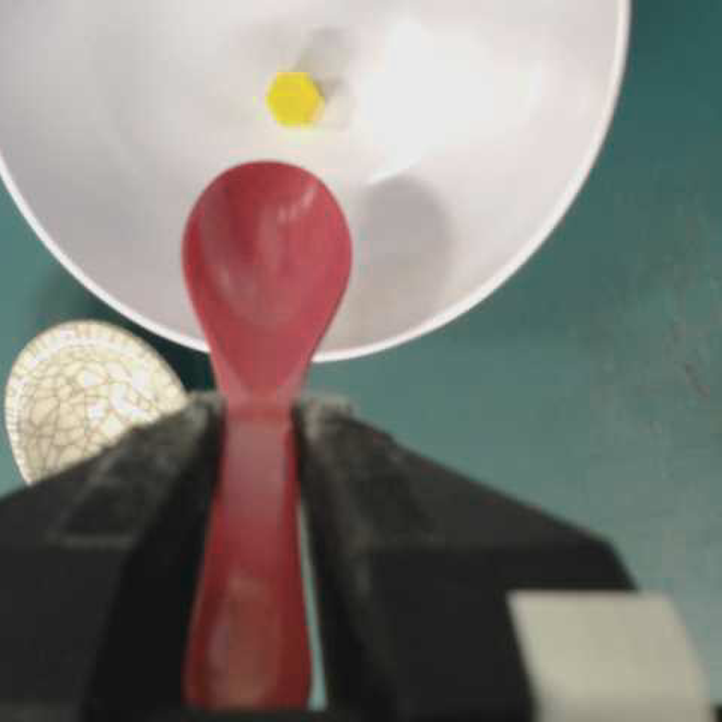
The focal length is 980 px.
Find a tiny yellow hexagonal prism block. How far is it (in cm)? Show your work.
Position in the image: (295, 101)
Edges: (266, 99), (322, 99)
Span in the image = 322 − 266 = 56 px
True span ≈ 1.4 cm
Depth = focal length × true span / span in the image = 980 × 1.4 / 56 = 24.5 cm
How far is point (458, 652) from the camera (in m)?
0.074
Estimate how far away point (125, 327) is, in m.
0.300
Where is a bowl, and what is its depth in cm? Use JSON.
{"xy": [459, 134], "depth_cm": 24.3}
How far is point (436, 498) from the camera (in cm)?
10.0
